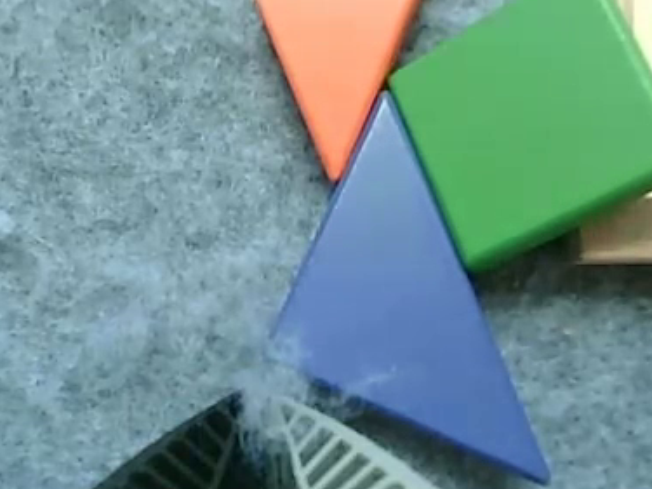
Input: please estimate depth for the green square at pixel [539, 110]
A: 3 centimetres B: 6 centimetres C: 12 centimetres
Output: C
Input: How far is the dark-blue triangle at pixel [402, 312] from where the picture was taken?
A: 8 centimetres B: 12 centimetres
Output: B
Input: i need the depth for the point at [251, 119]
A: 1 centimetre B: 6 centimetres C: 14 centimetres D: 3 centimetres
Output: C
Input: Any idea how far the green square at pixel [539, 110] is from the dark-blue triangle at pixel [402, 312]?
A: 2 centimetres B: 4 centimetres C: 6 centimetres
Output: B
